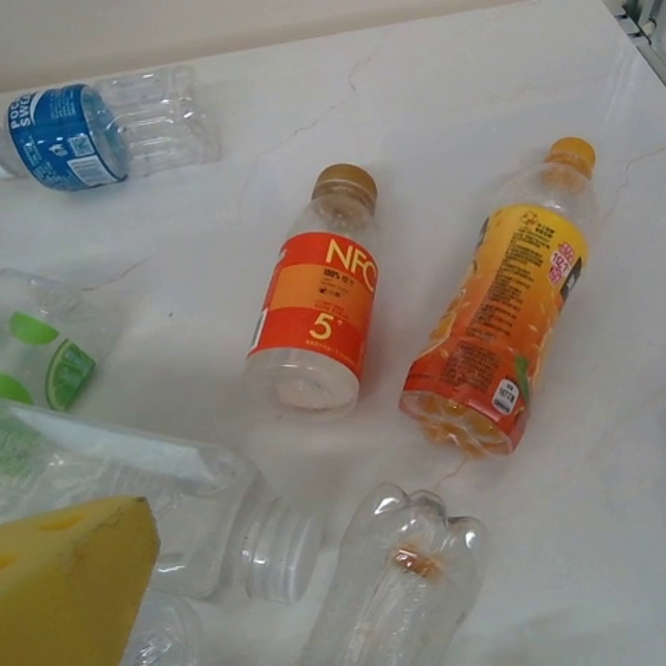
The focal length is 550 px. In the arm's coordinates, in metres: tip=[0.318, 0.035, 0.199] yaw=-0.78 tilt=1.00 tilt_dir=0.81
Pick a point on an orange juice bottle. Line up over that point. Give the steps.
Orange juice bottle: at (469, 387)
Where the gripper would land: (428, 600)
Gap right in the picture ≈ 0.019 m
Gap up in the picture ≈ 0.085 m
Picture right, in the arm's axes = (cos(yaw), sin(yaw)) = (cos(-0.78), sin(-0.78)) = (0.711, -0.703)
Picture up, in the arm's axes = (-sin(yaw), cos(yaw)) = (0.703, 0.711)
Move = gap right * picture right + gap up * picture up = 0.019 * (0.711, -0.703) + 0.085 * (0.703, 0.711) = (0.073, 0.047) m
Goal = tip + move = (0.318, 0.035) + (0.073, 0.047) = (0.391, 0.082) m
Length of the move = sqrt(0.073^2 + 0.047^2) = 0.087 m
Lined up already (within 0.02 m)? 0.087 >= 0.02, so no
